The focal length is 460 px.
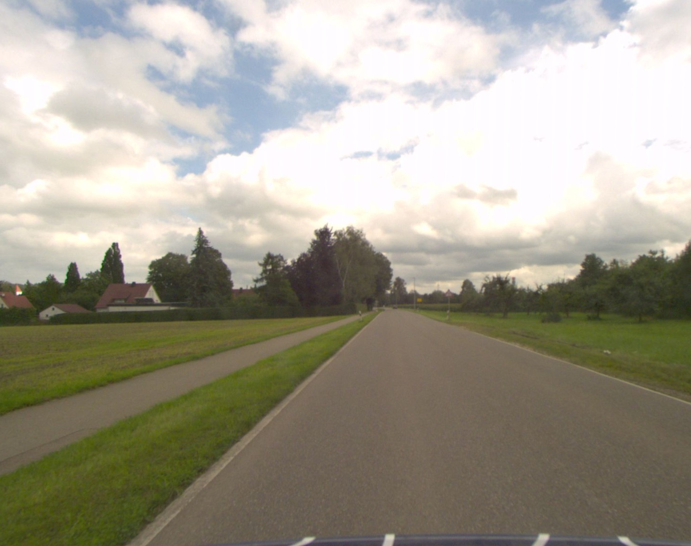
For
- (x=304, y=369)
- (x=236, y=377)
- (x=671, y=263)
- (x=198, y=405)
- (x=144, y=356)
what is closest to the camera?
(x=198, y=405)

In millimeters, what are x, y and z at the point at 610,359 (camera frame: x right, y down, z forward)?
(8129, 2626, 12946)

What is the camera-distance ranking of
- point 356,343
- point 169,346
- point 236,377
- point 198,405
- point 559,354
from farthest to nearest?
point 169,346, point 356,343, point 559,354, point 236,377, point 198,405

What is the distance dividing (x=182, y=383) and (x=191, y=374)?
1854mm

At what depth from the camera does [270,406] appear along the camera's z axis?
7173 mm

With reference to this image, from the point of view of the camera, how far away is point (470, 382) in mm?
9099

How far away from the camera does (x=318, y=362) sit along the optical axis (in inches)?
480

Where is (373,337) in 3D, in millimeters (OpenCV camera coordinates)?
(1478, 3127, 21556)

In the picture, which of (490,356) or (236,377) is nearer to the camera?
(236,377)

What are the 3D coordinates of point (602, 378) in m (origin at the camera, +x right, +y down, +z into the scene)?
(5.90, 2.38, 9.66)

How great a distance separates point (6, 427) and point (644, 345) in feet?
55.8

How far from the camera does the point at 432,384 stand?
911cm

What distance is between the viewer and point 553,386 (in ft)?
28.3

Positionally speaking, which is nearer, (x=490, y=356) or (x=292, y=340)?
(x=490, y=356)

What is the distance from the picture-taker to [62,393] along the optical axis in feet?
38.1

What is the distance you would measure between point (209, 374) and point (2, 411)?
5.35 metres

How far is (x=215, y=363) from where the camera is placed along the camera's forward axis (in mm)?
16977

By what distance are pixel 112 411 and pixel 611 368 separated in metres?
11.7

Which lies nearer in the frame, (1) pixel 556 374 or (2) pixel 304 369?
(1) pixel 556 374

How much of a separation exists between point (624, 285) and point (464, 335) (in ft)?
103

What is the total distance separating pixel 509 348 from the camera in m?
16.2

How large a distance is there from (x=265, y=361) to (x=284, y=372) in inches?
162

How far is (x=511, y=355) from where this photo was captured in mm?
14069
